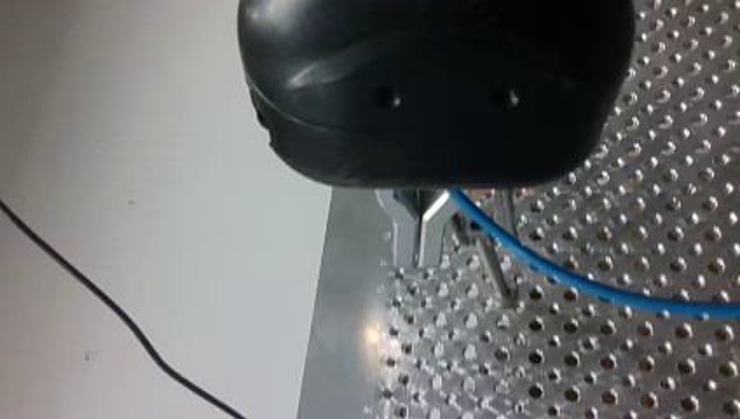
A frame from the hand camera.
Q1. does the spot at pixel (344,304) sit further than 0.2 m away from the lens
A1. Yes

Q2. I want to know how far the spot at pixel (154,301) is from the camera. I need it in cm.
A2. 124.4 cm

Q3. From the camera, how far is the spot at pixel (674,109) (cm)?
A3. 35.1 cm

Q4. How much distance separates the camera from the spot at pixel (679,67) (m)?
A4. 0.361 m

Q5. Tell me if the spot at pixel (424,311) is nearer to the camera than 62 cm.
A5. Yes

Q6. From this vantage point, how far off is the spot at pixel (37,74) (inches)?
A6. 67.7 in

